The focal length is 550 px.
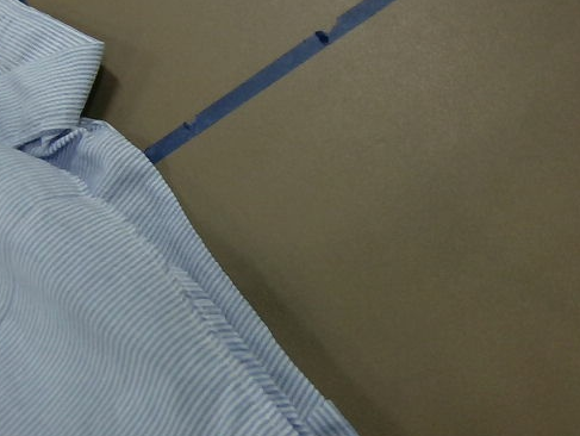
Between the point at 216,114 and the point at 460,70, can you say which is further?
the point at 216,114

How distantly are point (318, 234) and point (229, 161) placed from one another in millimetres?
55

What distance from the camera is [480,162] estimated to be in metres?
0.211

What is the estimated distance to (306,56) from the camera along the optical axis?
25.1 cm

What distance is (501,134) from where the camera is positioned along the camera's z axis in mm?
213

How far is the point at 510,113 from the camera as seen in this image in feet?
0.703

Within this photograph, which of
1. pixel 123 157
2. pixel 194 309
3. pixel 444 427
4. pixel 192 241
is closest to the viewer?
pixel 444 427

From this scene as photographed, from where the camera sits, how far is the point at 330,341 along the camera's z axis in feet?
0.687

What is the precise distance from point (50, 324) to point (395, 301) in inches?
5.54

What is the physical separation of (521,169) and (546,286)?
44 mm

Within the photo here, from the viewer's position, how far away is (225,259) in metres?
0.232

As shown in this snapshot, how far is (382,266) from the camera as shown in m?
0.212

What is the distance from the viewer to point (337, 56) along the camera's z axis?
246 mm

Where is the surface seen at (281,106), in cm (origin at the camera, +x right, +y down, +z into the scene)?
(-0.4, -5.0, 24.7)

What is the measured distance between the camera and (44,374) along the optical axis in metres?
0.225

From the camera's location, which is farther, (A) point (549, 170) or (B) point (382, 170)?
(B) point (382, 170)

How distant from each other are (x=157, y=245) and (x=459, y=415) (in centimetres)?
13.7

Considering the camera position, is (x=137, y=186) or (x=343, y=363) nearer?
(x=343, y=363)

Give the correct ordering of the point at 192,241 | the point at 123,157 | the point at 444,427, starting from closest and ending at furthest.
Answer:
the point at 444,427, the point at 192,241, the point at 123,157

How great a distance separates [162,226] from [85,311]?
49 millimetres

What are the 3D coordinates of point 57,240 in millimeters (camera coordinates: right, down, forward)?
(-97, 9, 227)

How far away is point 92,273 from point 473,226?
14.9 centimetres

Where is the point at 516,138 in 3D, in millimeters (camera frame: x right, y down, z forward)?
(85, -30, 211)
